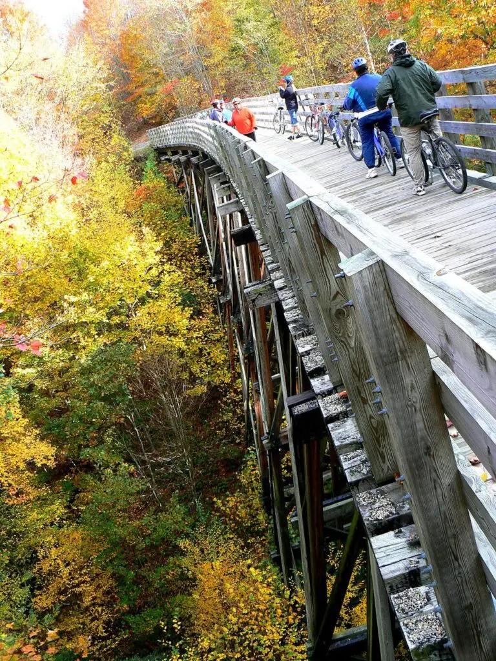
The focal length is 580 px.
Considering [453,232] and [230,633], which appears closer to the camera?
[453,232]

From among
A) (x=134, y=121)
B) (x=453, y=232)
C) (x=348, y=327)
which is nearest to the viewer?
(x=348, y=327)

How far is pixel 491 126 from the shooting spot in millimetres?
5926

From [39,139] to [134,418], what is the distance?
38.7ft

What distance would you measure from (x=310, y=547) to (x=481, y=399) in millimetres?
3641

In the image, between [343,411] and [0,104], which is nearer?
[343,411]

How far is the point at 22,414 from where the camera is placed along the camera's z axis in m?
14.9

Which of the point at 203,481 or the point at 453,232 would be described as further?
the point at 203,481

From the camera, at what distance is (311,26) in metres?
29.5

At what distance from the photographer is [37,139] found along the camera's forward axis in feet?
70.5

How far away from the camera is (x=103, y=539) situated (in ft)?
45.5

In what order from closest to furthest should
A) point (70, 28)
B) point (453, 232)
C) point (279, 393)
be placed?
point (453, 232) < point (279, 393) < point (70, 28)

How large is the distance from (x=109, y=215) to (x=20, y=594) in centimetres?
1372

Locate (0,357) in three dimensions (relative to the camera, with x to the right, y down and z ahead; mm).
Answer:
(-5869, 652, 13750)

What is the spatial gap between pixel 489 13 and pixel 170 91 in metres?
29.8

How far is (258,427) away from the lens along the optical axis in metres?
11.2

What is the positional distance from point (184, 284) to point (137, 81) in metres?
26.6

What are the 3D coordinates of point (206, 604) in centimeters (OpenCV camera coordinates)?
(-82, 548, 1156)

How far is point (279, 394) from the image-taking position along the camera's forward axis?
7.66 meters

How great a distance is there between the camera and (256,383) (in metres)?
11.0

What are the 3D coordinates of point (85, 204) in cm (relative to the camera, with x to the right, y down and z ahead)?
(-610, -472, 2173)

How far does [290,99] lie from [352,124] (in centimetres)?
476

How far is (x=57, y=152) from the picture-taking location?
21.5 meters
